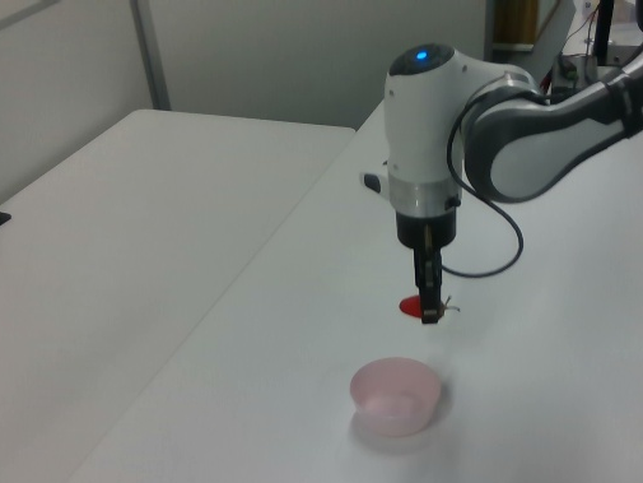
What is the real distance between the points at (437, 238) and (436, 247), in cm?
1.3
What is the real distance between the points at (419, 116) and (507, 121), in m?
0.103
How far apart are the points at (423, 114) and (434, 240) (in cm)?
17.0
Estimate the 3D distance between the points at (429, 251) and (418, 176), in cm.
11.0
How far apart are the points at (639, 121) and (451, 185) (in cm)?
21.3
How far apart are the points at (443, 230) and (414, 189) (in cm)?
7.4
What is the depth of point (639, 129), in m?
0.767
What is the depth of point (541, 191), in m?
0.792
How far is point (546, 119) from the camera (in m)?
0.752
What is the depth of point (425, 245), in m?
0.936
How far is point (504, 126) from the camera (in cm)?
75.6
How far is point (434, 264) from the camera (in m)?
0.952
